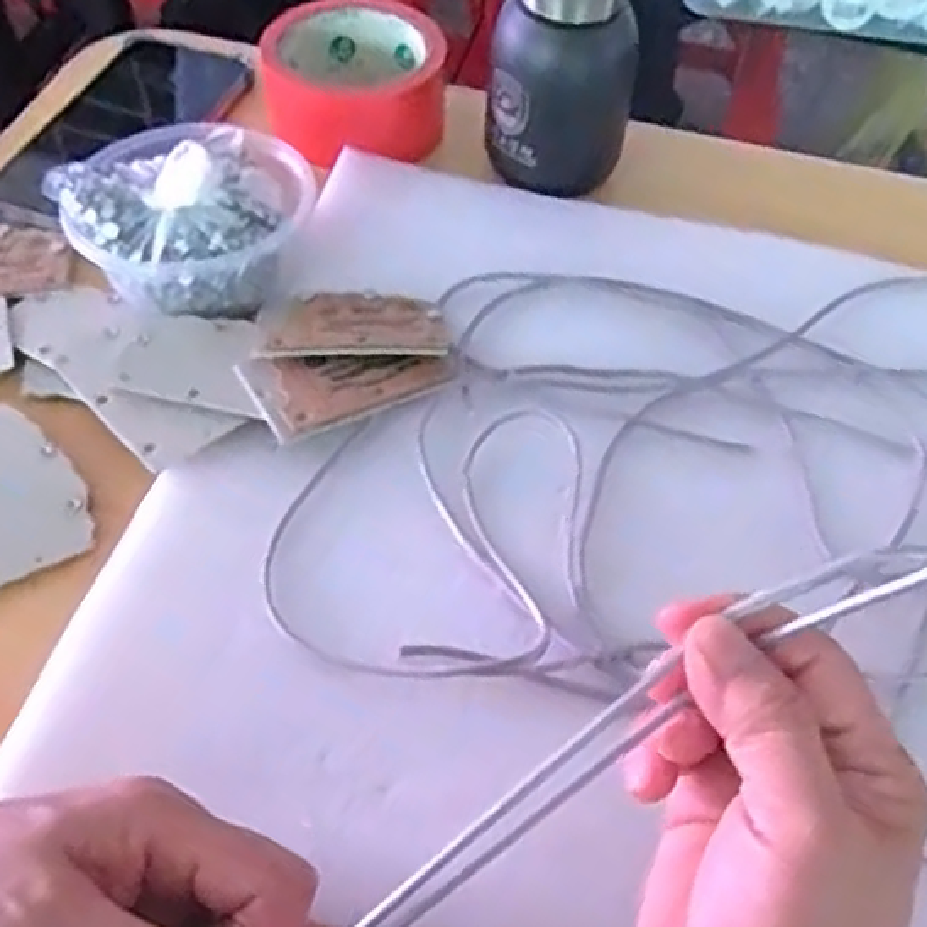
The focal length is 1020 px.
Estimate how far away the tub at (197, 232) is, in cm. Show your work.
Opposite edges: (43, 189), (317, 191)
True span ≈ 12.5 cm
Span in the image = √((317 − 43)² + (191 − 189)²) = 274 px
Depth = focal length × true span / span in the image = 1020 × 12.5 / 274 = 46.5 cm
